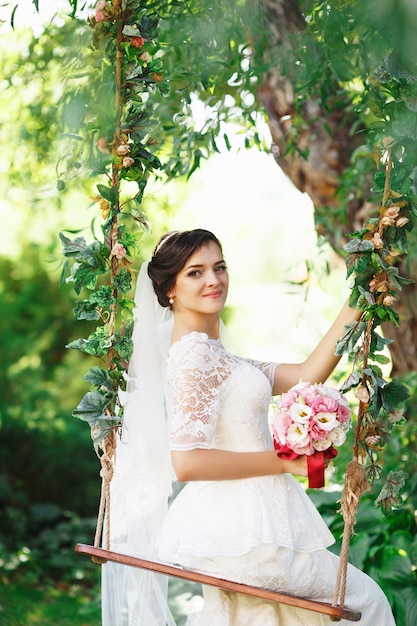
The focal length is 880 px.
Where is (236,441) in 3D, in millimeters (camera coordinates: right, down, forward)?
(95, 436, 3002)

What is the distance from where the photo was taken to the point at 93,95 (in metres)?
3.31

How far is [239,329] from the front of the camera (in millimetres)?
9914

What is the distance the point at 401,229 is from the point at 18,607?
472 cm

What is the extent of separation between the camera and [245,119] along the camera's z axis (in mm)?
4402

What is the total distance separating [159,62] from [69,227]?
6.20 m

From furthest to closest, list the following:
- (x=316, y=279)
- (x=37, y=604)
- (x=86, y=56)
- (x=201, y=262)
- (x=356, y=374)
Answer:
1. (x=37, y=604)
2. (x=316, y=279)
3. (x=86, y=56)
4. (x=201, y=262)
5. (x=356, y=374)

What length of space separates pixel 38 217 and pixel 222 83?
572cm

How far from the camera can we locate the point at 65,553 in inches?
294

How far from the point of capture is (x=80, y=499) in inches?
321

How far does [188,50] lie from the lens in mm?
3822

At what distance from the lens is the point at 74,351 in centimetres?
908

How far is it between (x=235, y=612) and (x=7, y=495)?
17.1 ft

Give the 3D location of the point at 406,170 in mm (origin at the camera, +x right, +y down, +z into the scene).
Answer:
(573, -413, 2561)

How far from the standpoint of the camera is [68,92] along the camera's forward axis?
12.3ft

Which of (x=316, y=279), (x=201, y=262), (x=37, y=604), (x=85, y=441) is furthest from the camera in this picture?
(x=85, y=441)

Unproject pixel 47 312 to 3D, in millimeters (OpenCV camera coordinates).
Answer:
(-1687, -5, 9266)

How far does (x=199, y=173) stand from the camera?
10055 mm

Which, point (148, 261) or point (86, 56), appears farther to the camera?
point (86, 56)

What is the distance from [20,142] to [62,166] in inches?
12.0

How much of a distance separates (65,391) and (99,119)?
20.1ft

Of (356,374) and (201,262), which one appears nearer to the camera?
(356,374)

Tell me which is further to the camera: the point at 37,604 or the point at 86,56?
the point at 37,604
